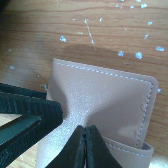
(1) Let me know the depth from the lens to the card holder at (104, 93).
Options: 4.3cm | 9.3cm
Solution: 9.3cm
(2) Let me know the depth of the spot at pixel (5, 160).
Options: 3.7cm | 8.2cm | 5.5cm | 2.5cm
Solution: 8.2cm
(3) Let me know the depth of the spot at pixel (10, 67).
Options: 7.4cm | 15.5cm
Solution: 15.5cm
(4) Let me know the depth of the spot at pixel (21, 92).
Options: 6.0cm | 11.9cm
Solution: 11.9cm
